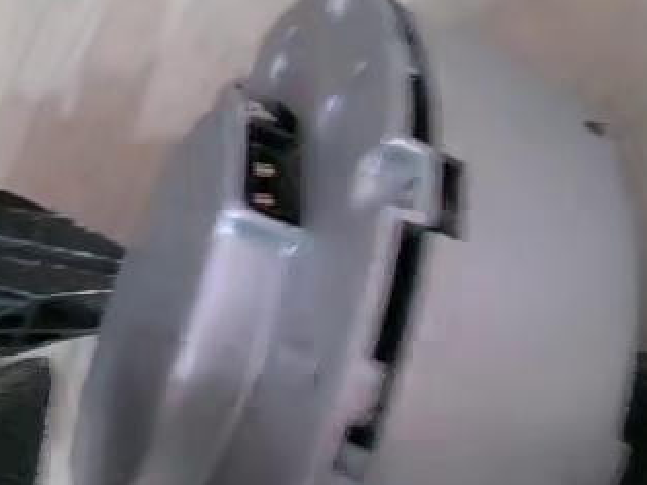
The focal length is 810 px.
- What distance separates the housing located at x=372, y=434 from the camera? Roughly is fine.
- about 7cm
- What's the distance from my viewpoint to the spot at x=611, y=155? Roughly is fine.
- about 9cm
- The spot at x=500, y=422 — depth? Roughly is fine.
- about 7cm
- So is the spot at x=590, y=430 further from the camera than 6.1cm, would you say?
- yes
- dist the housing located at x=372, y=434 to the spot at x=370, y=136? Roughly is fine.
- about 3cm
